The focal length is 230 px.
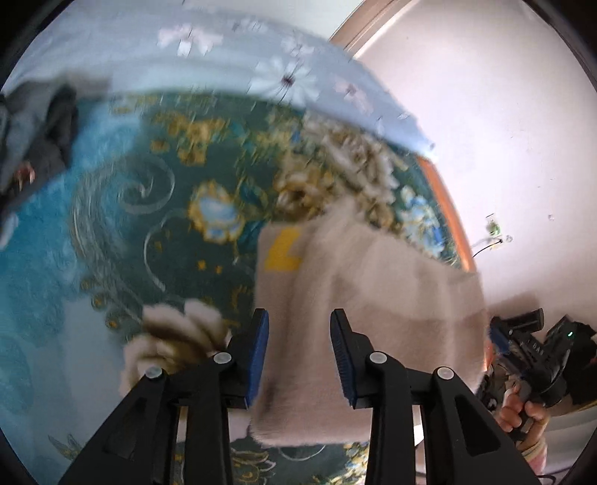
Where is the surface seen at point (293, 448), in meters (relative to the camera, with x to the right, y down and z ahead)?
(-0.005, 0.229, 0.200)

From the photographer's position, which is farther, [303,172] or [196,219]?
[303,172]

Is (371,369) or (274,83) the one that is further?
(274,83)

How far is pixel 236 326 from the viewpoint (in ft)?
0.756

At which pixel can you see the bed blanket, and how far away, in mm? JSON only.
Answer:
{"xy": [131, 209], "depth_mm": 212}

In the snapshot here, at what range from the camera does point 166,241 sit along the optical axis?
224 millimetres

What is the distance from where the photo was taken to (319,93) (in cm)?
42.9

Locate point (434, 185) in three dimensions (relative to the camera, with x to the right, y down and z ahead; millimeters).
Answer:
(503, -256, 709)

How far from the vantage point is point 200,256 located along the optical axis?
0.238m

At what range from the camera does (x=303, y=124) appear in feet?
1.389

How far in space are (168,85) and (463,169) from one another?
2124 mm

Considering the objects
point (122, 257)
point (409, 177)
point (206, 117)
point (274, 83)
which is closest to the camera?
point (122, 257)

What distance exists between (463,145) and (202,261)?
217.6 cm

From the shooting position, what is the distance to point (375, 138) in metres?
0.576

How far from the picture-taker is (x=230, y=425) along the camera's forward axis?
0.183m

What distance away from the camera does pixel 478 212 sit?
1.446 m

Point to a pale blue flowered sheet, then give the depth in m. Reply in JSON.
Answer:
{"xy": [291, 75], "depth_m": 0.400}

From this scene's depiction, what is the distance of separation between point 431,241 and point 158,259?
1.982 feet

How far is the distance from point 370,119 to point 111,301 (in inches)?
26.57
